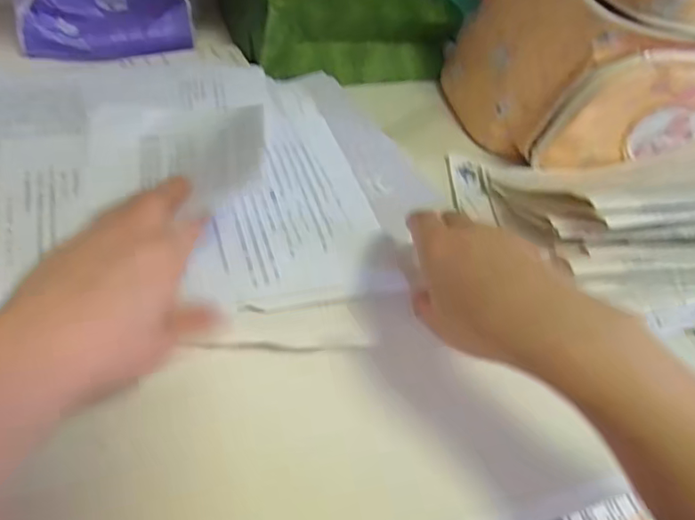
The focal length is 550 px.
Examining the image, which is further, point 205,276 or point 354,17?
point 354,17

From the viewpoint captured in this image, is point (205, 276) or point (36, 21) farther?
point (36, 21)

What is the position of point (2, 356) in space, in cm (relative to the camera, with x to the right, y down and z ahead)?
(-12.6, 3.5, 18.6)

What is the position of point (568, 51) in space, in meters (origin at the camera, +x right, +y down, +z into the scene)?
(0.162, -0.156, 0.435)

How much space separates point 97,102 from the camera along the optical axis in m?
0.415

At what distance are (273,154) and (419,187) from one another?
0.120 meters

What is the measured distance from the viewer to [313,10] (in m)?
0.480

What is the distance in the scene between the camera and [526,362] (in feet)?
0.801

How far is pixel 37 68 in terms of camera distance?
0.446 metres

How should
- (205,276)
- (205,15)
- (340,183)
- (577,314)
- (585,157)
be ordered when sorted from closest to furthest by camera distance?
(577,314) < (205,276) < (340,183) < (585,157) < (205,15)

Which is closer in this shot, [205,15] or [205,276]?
[205,276]

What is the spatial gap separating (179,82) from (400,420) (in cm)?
32.5

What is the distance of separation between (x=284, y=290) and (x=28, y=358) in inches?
6.61

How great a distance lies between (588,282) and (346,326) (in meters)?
0.157

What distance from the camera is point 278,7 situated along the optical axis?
44.9 centimetres

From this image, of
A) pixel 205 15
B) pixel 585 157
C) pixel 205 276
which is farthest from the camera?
pixel 205 15

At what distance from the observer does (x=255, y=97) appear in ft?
1.495

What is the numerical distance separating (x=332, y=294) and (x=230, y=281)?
0.064m

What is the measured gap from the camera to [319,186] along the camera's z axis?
0.404 m

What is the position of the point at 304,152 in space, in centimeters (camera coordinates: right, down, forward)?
(-3.5, -8.3, 42.6)

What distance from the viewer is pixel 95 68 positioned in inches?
18.02

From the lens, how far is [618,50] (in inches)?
16.35

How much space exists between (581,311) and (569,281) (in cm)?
2.0
